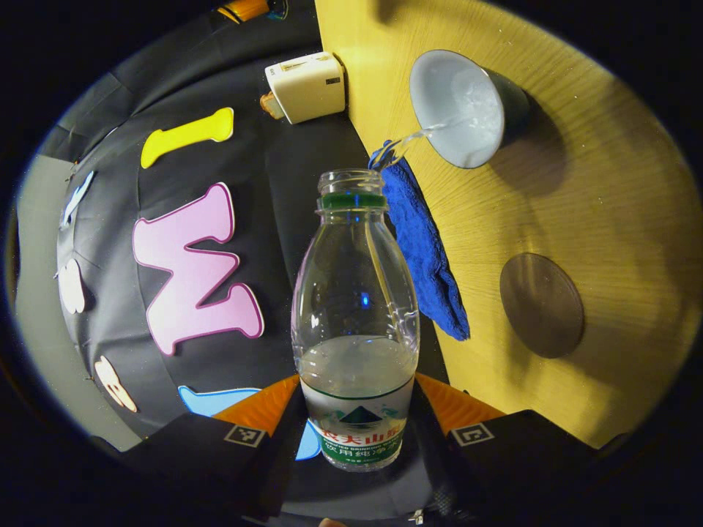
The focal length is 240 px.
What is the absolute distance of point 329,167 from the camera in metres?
0.486

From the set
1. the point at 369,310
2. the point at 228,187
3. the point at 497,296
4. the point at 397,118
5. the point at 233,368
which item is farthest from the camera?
the point at 228,187

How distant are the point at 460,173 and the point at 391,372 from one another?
7.39 inches

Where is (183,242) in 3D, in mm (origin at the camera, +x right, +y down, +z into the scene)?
(-357, -52, 409)

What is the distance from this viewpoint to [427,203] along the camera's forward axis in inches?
11.65

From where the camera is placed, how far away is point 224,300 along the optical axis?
15.92 inches

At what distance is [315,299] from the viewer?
0.095 metres

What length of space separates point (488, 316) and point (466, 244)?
93mm

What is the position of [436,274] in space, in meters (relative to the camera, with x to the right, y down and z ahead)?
(0.114, 0.017, 0.303)

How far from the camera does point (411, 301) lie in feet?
0.331

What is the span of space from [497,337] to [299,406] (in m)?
0.216

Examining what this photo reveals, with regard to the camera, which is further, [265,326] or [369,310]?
[265,326]

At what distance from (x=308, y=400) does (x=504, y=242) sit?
181 mm

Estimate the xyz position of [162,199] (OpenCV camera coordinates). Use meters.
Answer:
(-0.458, -0.178, 0.414)

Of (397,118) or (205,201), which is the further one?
(205,201)

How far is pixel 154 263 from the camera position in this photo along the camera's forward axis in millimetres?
396

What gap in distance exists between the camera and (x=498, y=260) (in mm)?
174

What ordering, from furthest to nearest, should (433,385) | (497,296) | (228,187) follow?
1. (228,187)
2. (497,296)
3. (433,385)

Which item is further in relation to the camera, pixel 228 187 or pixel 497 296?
pixel 228 187

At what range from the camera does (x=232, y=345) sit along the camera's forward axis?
0.397 meters

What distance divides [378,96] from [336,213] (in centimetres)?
34.5

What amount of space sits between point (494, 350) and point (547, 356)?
4.21 inches

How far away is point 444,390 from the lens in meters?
0.104
